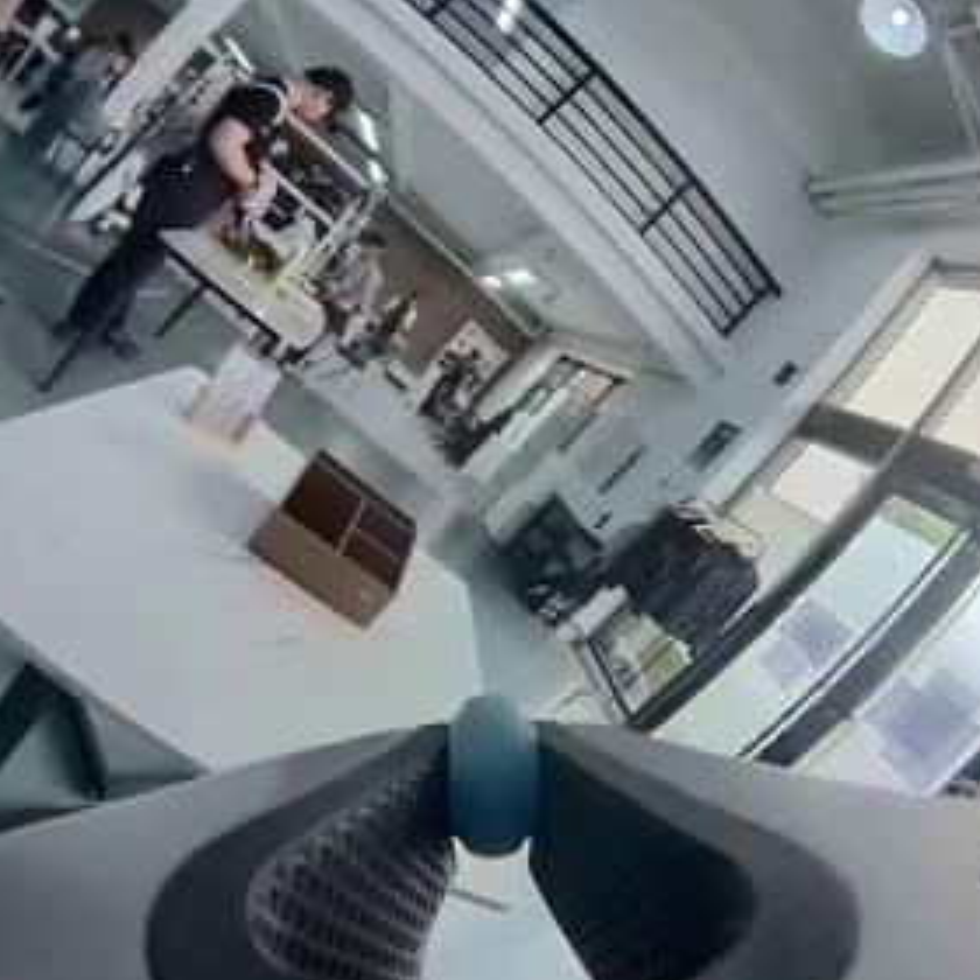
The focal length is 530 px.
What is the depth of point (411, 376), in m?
6.114
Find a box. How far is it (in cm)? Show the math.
Pixel: (358, 558)
Edges: (284, 498), (396, 582)
Span in the image = √((396 - 284)² + (582 - 498)²) = 140 px
Actual span ≈ 20.2 cm
Depth = focal length × actual span / span in the image = 530 × 20.2 / 140 = 76.5 cm
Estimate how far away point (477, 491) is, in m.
5.502
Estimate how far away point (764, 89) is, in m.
3.827
